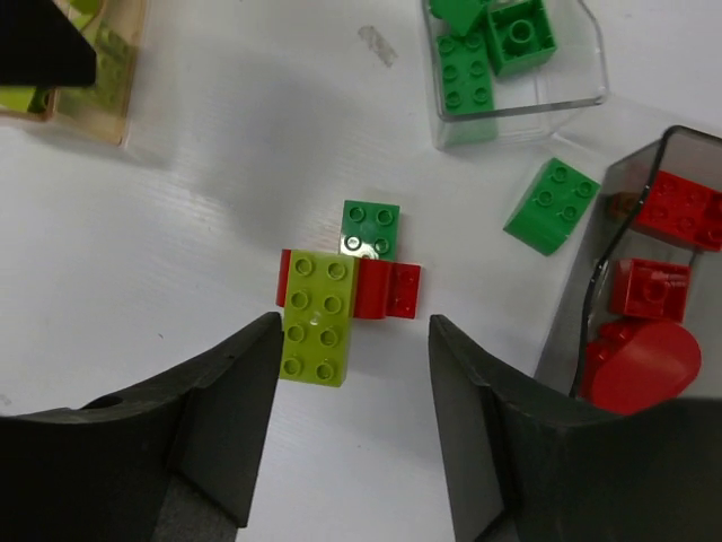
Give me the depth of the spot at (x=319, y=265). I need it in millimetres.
about 212 mm
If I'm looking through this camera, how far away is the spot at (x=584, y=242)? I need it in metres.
about 0.269 m
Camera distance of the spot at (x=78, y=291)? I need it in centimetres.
about 28.9 cm
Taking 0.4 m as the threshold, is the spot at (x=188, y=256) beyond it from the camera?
no
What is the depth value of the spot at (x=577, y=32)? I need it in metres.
about 0.268 m
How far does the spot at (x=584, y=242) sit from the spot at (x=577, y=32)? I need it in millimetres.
about 129 mm
